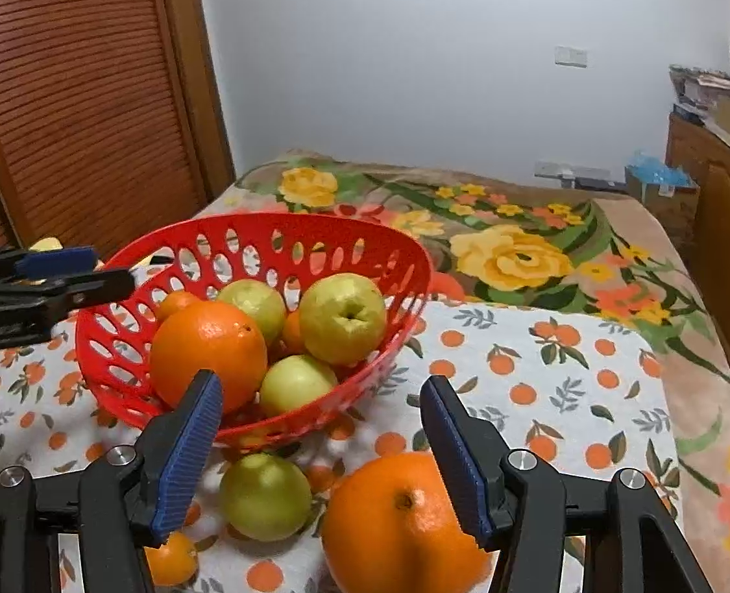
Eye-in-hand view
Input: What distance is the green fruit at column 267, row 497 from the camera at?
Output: 18.0 cm.
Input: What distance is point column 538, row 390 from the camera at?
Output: 27.7 cm.
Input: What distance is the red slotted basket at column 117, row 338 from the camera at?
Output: 25.4 cm.
